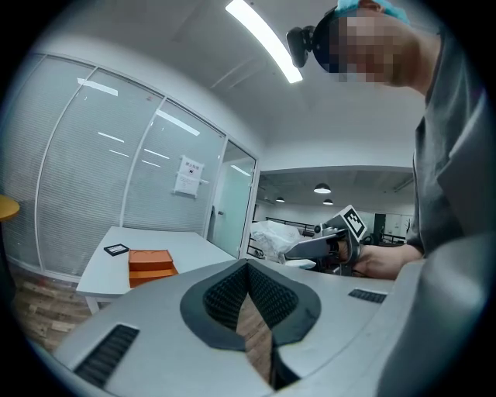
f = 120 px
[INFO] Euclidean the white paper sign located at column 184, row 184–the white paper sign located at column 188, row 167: 9 inches.
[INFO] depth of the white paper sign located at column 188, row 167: 56 inches.
